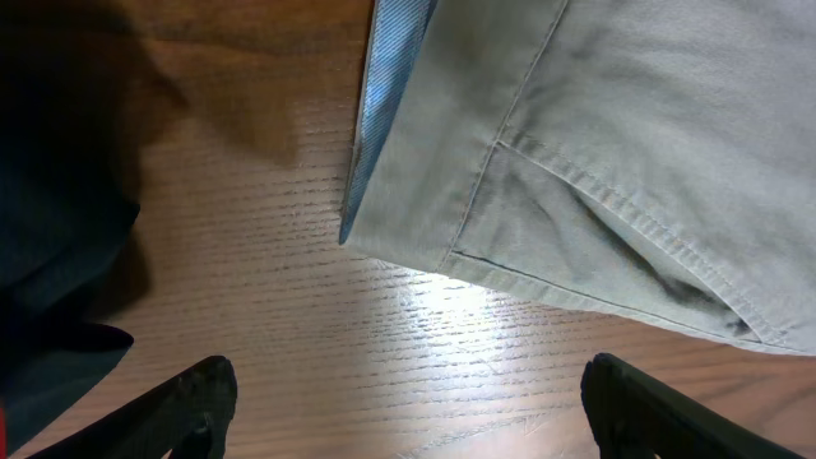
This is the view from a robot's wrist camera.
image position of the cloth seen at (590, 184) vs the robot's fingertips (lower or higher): higher
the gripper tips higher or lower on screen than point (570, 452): higher
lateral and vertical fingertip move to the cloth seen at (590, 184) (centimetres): right by 7; up by 2
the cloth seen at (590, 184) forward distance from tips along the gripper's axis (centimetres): 8
